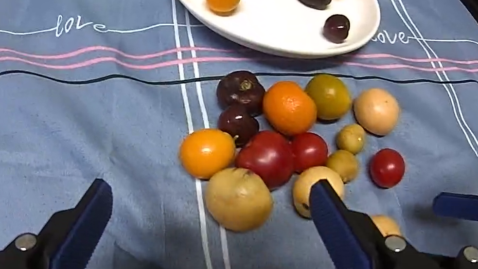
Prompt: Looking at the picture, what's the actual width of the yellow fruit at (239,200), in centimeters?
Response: 4

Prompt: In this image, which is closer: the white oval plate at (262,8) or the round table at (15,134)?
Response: round table

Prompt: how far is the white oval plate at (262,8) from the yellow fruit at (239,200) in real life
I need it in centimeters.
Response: 23

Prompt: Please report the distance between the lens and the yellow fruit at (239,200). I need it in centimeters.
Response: 17

